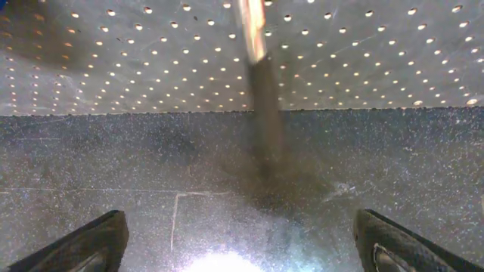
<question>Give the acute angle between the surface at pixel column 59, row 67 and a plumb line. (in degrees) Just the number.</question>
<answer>7</answer>
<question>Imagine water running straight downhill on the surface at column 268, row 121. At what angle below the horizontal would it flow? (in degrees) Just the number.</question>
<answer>0</answer>
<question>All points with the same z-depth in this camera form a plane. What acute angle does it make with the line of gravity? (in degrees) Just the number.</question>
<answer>73</answer>
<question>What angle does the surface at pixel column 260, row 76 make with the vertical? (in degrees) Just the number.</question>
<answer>6</answer>
